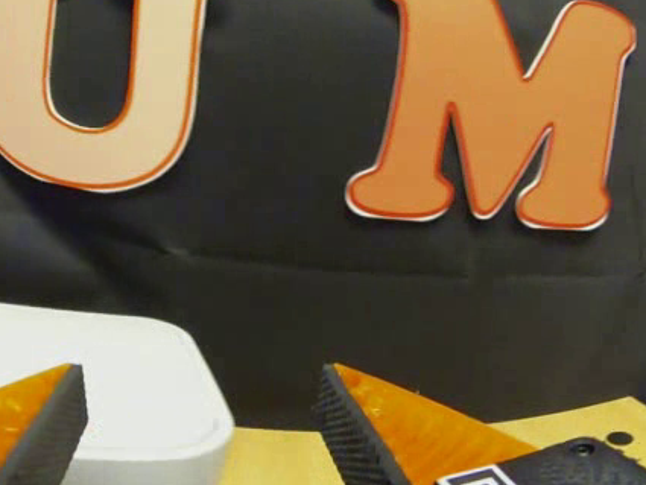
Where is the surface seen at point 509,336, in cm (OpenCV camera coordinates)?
(26.9, 16.0, 64.3)

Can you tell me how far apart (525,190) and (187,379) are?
44.5 centimetres

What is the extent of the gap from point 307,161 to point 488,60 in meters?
0.246

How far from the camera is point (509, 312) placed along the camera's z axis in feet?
2.053

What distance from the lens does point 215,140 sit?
0.491 meters

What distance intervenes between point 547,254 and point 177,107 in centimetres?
50.9

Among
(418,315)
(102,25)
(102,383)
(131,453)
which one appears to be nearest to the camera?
(131,453)

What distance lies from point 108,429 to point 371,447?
190 mm

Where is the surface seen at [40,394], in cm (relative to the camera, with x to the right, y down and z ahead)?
(-7.9, 5.7, 12.1)

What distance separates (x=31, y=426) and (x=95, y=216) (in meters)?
0.463

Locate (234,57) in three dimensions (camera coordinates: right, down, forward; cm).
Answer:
(-8.7, -21.8, 46.1)

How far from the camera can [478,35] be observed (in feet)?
1.574

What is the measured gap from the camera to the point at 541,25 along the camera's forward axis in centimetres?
49.2

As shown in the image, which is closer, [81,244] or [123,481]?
[123,481]

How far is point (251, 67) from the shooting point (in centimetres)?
46.8

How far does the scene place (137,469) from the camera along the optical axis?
8.80 inches

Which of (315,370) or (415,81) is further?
(315,370)

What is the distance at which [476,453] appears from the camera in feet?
0.341

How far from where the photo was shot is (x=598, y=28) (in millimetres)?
501

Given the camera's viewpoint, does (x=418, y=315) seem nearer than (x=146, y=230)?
No

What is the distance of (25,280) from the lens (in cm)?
53.4

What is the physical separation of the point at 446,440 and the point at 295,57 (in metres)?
0.455

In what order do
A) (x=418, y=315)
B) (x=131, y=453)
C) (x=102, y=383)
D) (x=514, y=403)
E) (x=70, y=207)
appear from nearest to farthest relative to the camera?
(x=131, y=453) → (x=102, y=383) → (x=70, y=207) → (x=418, y=315) → (x=514, y=403)
